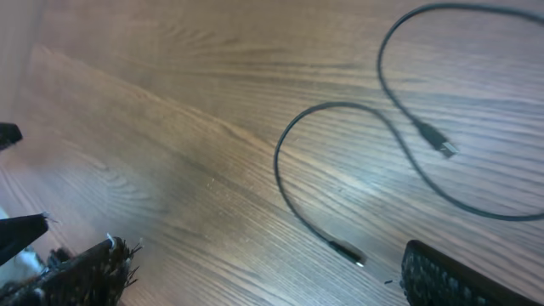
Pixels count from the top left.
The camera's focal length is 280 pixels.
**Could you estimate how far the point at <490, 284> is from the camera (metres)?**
0.064 m

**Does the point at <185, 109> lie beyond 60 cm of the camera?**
No

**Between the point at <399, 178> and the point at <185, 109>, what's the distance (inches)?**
12.7 in

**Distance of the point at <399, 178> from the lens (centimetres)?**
28.5 cm

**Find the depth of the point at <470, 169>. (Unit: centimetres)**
25.8 cm

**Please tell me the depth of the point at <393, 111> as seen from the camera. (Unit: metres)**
0.295 m

